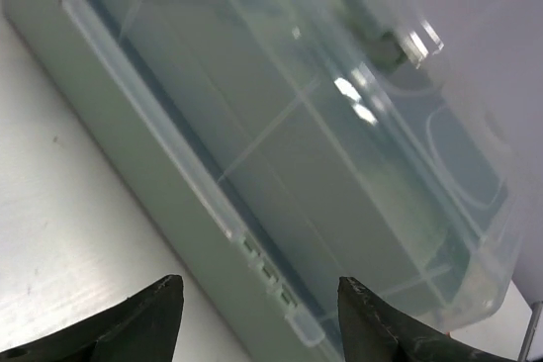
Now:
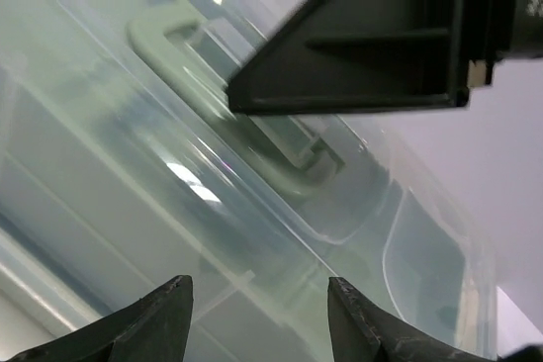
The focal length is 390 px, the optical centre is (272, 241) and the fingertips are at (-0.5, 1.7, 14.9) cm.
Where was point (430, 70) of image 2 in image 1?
out of view
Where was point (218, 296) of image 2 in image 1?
[284, 110]
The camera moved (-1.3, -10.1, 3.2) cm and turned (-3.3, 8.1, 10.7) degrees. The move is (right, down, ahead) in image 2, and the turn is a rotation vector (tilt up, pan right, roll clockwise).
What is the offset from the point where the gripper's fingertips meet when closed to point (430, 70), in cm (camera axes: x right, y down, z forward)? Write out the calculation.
Same point in image 1: out of view, so can't triangulate
Depth by eye ≈ 13.5 cm
Right of the camera = (x − centre x) × depth / focal length = (430 − 272) × 13.5 / 390 = 5.5 cm
Down from the camera = (y − centre y) × depth / focal length = (70 − 241) × 13.5 / 390 = -5.9 cm
From the fingertips = (right, down, depth) − fingertips = (5.5, -5.9, 13.5) − (-0.5, 1.7, 14.9) = (6.0, -7.6, -1.4) cm
If I closed now, would that point be between the fingertips? no
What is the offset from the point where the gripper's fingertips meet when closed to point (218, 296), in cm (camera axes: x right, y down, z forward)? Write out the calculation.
Same point in image 1: (284, 110)
Lens distortion: small
Corrected for the turn = (284, 110) rotated by (3.3, -8.1, -10.7) degrees = (201, 88)
Parallax in y = 88 − 296 = -208 px
Pixels from centre = 88 − 241 = -153 px
Depth = (focal length × move down − pixels from centre × move ahead) / parallax = (390 × (-10.1) − (-153) × 3.2) / (-208) = (-3939 − (-489.6)) / (-208) = -3449.4 / (-208) = 16.6 cm
Right of the camera = (x − centre x) × depth / focal length = (218 − 272) × 16.6 / 390 = -2.3 cm
Down from the camera = (y − centre y) × depth / focal length = (296 − 241) × 16.6 / 390 = 2.3 cm
From the fingertips = (right, down, depth) − fingertips = (-2.3, 2.3, 16.6) − (-0.5, 1.7, 14.9) = (-1.8, 0.6, 1.7) cm
If I closed now, would that point be between the fingertips? maybe
